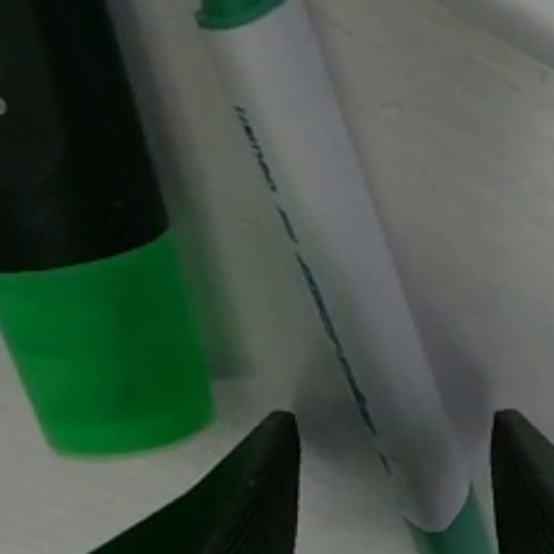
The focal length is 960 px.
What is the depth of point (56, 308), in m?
0.125
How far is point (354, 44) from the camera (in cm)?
12.4
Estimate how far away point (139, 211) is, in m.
0.123
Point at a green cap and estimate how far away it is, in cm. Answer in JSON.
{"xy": [102, 330], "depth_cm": 12.8}
